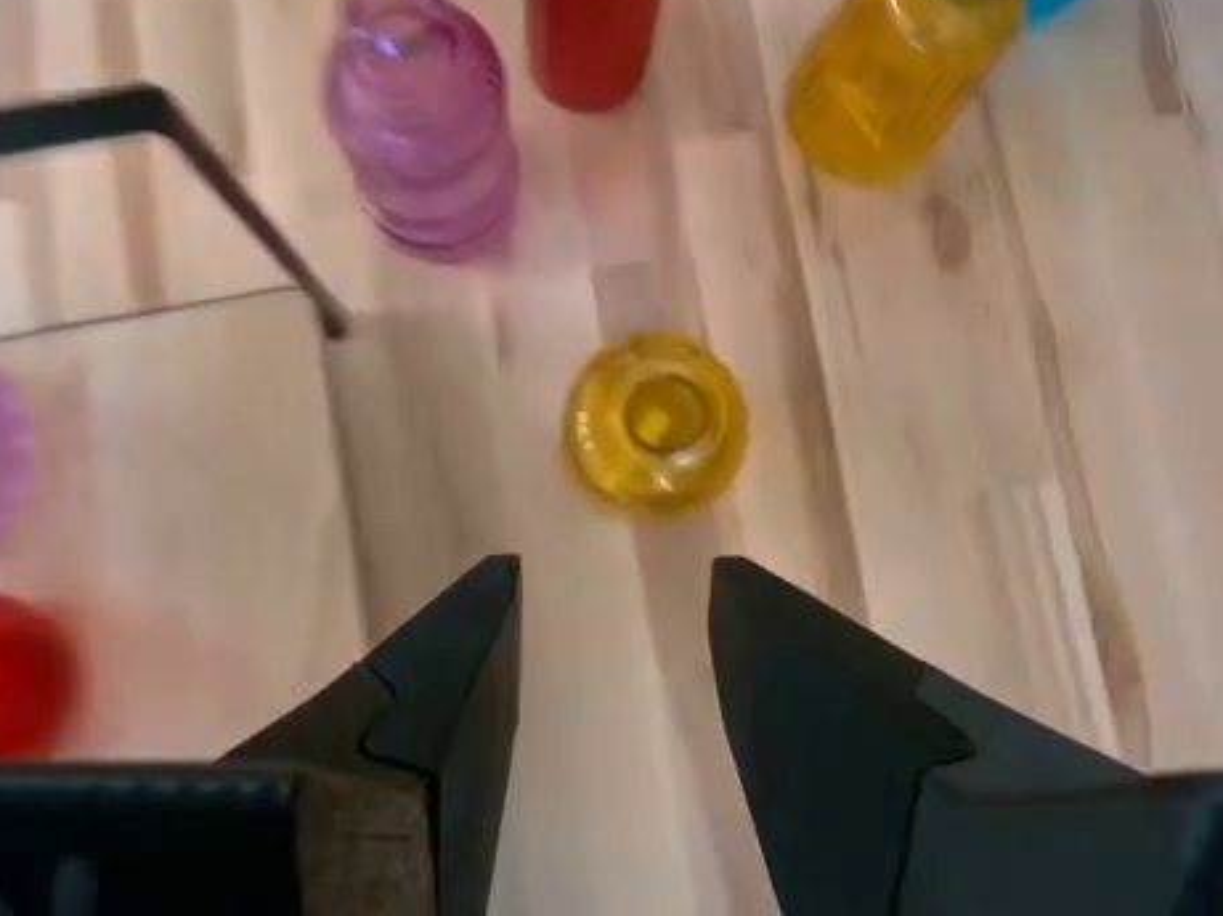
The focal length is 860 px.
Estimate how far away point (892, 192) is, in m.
0.362
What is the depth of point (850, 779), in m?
0.069
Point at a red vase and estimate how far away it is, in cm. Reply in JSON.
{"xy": [582, 25], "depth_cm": 30.7}
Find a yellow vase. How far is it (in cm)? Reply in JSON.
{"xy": [659, 420], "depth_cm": 25.7}
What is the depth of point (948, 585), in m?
0.344
